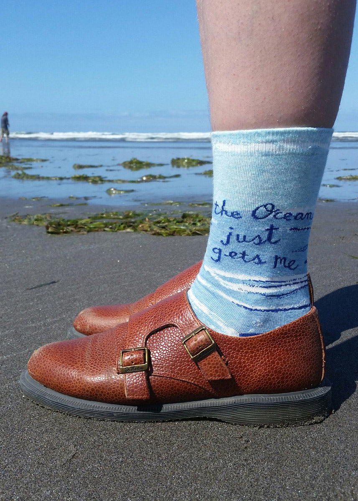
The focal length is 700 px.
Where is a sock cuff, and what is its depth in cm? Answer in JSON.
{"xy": [273, 140], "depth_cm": 60.1}
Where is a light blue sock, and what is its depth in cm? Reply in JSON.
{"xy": [260, 228], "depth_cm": 62.9}
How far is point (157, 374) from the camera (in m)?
0.670
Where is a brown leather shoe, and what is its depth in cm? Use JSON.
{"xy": [186, 371], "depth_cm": 66.8}
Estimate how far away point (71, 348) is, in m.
0.721
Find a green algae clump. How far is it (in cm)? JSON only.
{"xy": [124, 223], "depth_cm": 155.1}
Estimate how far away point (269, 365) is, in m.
0.660
